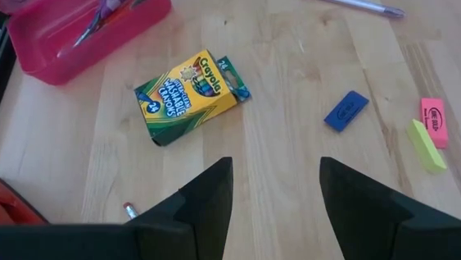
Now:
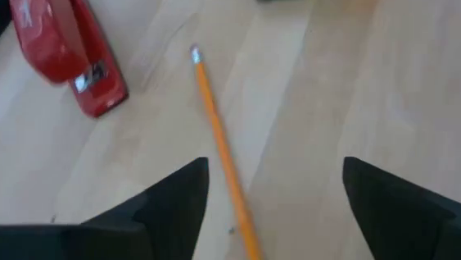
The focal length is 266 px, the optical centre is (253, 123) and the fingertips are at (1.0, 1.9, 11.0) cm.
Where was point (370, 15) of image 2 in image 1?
[242, 127]
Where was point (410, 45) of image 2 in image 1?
[273, 140]
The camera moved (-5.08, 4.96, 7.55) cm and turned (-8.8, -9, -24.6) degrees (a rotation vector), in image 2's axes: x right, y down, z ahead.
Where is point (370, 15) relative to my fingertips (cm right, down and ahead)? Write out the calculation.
Same point in image 1: (242, 127)
Lens distortion: small
Corrected for the turn = (242, 127) rotated by (8.8, 9, 24.6) degrees = (291, 91)
Disparity in x = 291 - 370 = -79 px
Pixels from centre = 291 - 253 = 38 px
Depth = (focal length × move right - pixels from centre × move ahead) / disparity = (266 × (-5.08) - 38 × 7.55) / (-79) = (-1351.28 - 286.9) / (-79) = -1638.18 / (-79) = 20.7 cm
Right of the camera = (x - centre x) × depth / focal length = (370 - 253) × 20.7 / 266 = 9.1 cm
Down from the camera = (y - centre y) × depth / focal length = (15 - 123) × 20.7 / 266 = -8.4 cm
From the fingertips = (right, down, depth) - fingertips = (9.1, -8.4, 20.7) - (1.0, 1.9, 11.0) = (8.1, -10.3, 9.7) cm
Between the fingers? no
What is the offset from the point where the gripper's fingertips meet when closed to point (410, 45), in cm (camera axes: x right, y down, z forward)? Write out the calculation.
Same point in image 1: (273, 140)
Lens distortion: small
Corrected for the turn = (273, 140) rotated by (8.8, 9, 24.6) degrees = (314, 116)
Disparity in x = 314 - 410 = -96 px
Pixels from centre = 314 - 253 = 61 px
Depth = (focal length × move right - pixels from centre × move ahead) / disparity = (266 × (-5.08) - 61 × 7.55) / (-96) = (-1351.28 - 460.55) / (-96) = -1811.83 / (-96) = 18.9 cm
Right of the camera ≈ 11.3 cm
Down from the camera ≈ -5.6 cm
From the fingertips = (right, down, depth) - fingertips = (11.3, -5.6, 18.9) - (1.0, 1.9, 11.0) = (10.3, -7.5, 7.9) cm
Between the fingers? no
